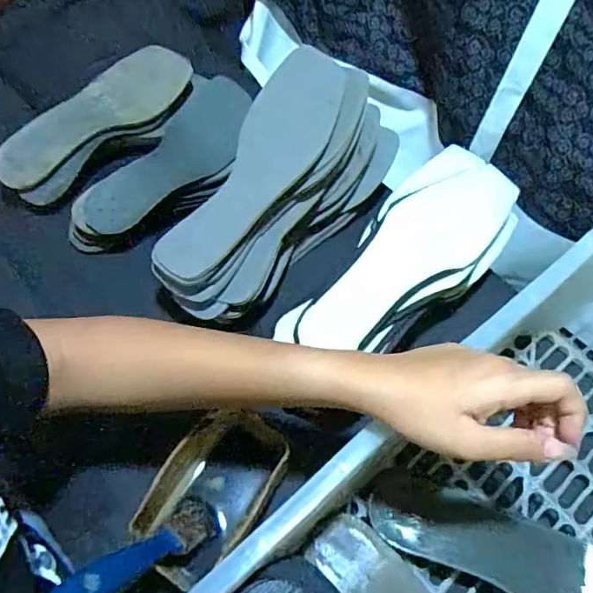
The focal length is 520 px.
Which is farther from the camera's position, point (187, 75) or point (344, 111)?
point (187, 75)

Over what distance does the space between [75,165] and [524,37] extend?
488mm

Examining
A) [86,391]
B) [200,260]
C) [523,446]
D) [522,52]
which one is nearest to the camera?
[523,446]

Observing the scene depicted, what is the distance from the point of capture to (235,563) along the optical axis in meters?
0.286

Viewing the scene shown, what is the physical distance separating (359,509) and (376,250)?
25.3 cm

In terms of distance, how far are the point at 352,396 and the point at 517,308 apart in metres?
0.156

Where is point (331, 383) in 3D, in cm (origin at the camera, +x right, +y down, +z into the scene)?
(2.0, 5.0, 30.6)

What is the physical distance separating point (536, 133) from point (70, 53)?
612mm

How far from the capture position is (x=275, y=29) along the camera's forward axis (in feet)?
2.357

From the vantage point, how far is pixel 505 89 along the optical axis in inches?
23.37

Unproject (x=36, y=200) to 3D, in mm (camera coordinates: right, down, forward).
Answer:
(-270, -100, 530)

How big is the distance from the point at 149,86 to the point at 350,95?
261 millimetres

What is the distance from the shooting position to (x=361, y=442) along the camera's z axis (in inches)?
12.66

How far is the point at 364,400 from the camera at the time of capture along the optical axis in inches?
11.89

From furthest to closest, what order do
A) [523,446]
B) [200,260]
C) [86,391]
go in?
[200,260] → [86,391] → [523,446]

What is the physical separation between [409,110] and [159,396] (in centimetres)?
61.2

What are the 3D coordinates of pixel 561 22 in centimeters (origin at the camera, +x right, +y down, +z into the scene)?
(26.5, -27.5, 52.9)

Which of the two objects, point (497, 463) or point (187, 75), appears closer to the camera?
point (497, 463)

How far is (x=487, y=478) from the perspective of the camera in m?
0.450

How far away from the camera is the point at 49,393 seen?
0.312m

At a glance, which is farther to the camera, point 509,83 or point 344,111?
point 509,83

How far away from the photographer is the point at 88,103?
1.835ft

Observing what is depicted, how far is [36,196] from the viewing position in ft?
1.734
